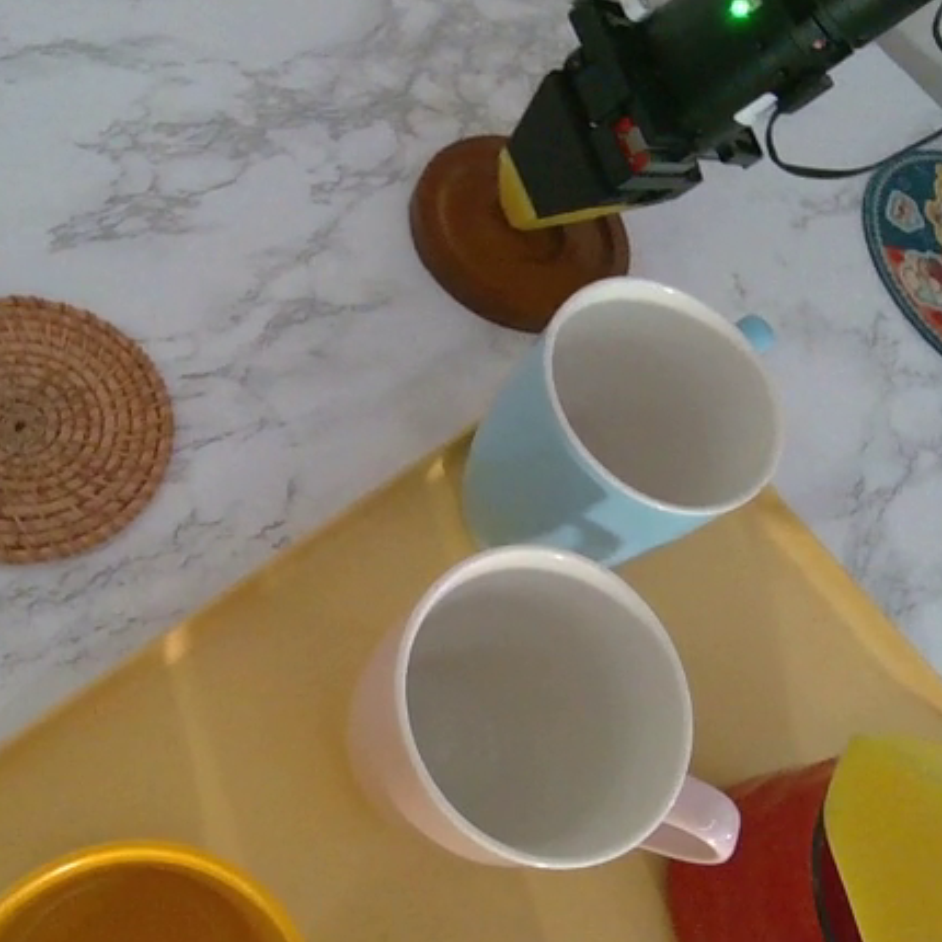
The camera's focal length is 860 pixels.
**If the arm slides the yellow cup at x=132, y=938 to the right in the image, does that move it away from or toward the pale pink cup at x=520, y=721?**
toward

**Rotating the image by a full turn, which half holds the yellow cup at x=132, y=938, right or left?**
left

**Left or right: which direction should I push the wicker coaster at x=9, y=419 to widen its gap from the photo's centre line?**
left

